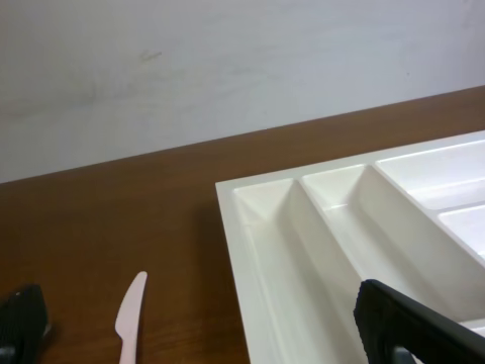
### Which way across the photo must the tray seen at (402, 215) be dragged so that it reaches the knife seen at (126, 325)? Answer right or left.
left

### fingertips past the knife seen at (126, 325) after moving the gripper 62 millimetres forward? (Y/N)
N

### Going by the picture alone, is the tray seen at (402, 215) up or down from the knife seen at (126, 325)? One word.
up

